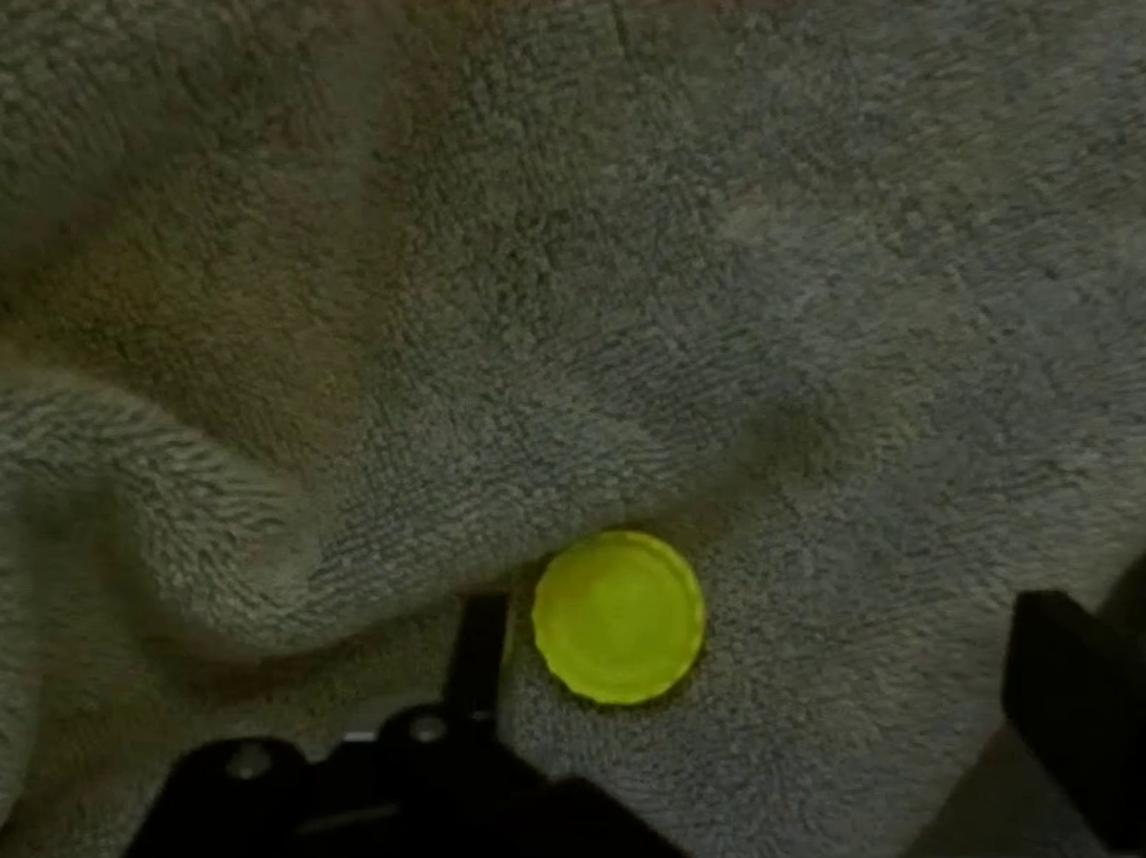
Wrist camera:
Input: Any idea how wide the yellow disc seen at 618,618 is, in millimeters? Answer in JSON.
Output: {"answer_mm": 31}
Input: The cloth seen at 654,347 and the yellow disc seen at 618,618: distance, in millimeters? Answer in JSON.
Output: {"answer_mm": 47}
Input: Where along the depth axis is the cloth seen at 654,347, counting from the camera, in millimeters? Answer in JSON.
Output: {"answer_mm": 177}
